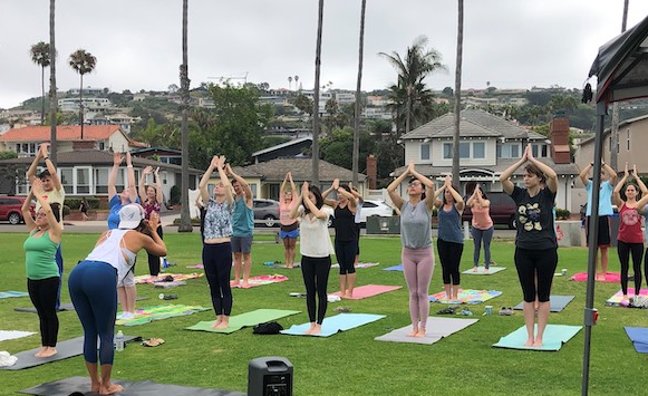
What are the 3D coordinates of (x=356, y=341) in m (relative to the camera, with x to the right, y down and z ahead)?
(0.38, 1.68, 9.25)

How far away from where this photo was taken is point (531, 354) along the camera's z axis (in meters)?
8.44

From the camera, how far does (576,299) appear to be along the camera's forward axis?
504 inches

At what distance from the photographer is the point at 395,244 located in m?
25.2

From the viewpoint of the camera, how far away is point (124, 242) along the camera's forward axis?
6806 millimetres

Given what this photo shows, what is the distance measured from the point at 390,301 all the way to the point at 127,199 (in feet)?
14.6

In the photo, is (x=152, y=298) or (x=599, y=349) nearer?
(x=599, y=349)

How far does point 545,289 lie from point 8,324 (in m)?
7.13

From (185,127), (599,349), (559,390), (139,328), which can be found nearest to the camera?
(559,390)

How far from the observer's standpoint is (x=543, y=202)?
8266mm

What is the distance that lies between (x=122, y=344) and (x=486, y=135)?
42.6 metres

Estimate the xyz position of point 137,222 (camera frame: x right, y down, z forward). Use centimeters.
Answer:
(-179, 23, 756)

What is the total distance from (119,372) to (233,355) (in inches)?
49.6

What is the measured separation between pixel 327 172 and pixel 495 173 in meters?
14.3

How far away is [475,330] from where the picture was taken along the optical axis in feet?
32.7

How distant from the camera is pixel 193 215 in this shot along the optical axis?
161 ft

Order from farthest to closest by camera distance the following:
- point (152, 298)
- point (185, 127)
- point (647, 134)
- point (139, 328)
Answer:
point (647, 134)
point (185, 127)
point (152, 298)
point (139, 328)

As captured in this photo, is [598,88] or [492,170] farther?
[492,170]

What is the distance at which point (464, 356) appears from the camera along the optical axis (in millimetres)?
8381

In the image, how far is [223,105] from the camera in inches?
2844

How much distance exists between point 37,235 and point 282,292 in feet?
19.8

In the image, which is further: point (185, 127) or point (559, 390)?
point (185, 127)

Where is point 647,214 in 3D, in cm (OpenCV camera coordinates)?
(354, 18, 856)
